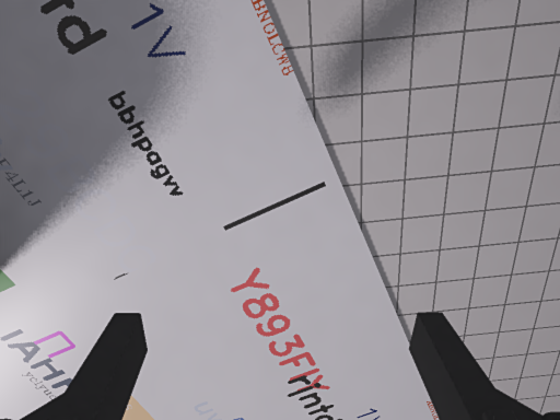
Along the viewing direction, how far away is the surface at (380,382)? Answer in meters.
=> 0.215
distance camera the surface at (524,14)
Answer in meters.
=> 0.138
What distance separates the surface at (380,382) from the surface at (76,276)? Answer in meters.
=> 0.172
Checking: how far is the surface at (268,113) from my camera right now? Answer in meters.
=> 0.147
